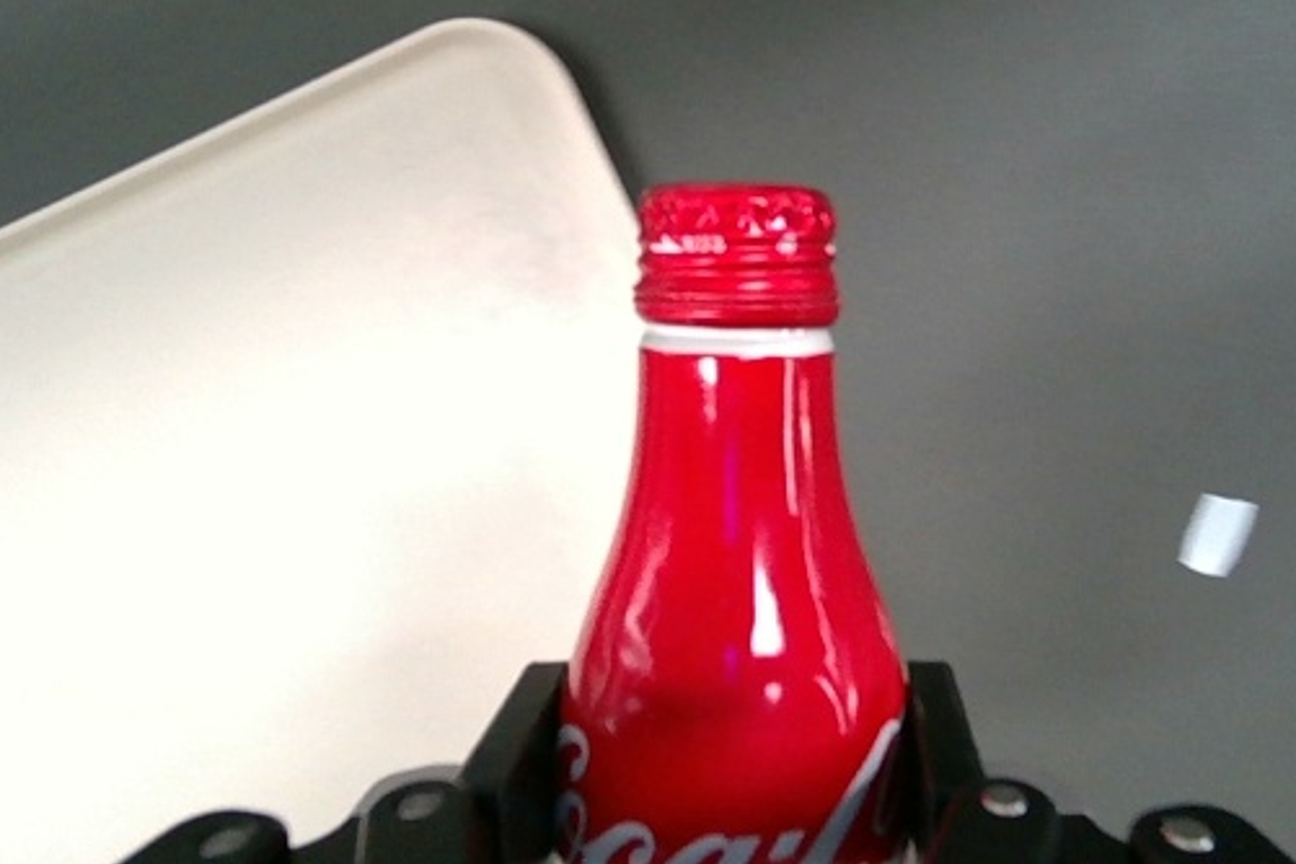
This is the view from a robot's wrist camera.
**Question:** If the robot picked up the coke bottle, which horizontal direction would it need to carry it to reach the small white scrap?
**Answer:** right

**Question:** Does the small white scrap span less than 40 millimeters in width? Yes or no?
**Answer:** yes

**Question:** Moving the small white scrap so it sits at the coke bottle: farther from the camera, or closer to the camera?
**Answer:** closer

